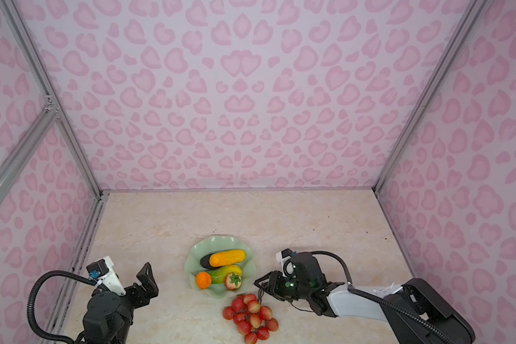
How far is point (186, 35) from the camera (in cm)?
83.4
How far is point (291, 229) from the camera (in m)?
1.107
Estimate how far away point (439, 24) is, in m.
0.810
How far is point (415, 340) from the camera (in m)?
0.466
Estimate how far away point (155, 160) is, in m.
1.157
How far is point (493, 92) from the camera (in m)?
0.747
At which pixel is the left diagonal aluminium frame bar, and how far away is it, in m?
(49, 113), 0.904 m
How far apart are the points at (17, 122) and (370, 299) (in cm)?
95.9
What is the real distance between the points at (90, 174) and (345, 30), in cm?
101.1
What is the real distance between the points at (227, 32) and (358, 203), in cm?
79.8
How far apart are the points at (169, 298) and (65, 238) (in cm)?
45.0
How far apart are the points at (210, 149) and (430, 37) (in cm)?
74.1
